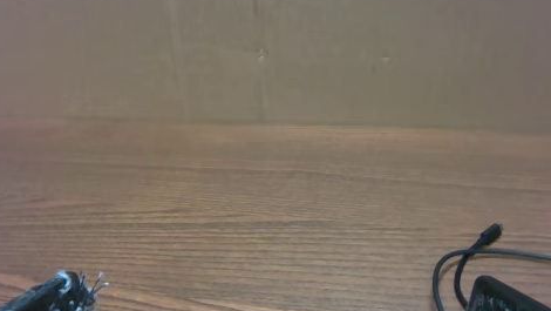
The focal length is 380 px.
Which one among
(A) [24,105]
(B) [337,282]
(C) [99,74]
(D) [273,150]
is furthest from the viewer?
(A) [24,105]

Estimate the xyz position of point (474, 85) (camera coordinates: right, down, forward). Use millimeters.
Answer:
(296, -105, 556)

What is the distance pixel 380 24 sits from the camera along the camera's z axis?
548mm

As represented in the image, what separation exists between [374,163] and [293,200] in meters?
0.14

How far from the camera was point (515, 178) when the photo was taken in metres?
0.45

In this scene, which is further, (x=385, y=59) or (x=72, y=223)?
(x=385, y=59)

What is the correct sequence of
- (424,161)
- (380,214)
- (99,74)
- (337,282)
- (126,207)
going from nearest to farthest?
1. (337,282)
2. (380,214)
3. (126,207)
4. (424,161)
5. (99,74)

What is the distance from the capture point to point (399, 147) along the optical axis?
0.54 meters

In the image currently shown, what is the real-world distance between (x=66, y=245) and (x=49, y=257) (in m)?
0.02

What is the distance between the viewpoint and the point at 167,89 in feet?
2.19

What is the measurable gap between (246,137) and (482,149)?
1.127 feet

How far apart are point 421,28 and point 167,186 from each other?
41.5cm

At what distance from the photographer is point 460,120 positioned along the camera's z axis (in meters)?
0.58

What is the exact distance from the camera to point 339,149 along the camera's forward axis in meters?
0.55

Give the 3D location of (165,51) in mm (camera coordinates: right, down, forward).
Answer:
(-182, -174, 637)

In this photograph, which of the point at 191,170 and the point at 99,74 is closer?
the point at 191,170

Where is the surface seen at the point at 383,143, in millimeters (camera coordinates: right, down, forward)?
(159, -17, 554)

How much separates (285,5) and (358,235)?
1.186 feet

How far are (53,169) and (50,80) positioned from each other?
24.7 cm

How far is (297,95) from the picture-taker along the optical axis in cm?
62.3

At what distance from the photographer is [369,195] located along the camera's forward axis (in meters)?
0.44

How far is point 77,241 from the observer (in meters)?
0.40

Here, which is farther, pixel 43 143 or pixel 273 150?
pixel 43 143
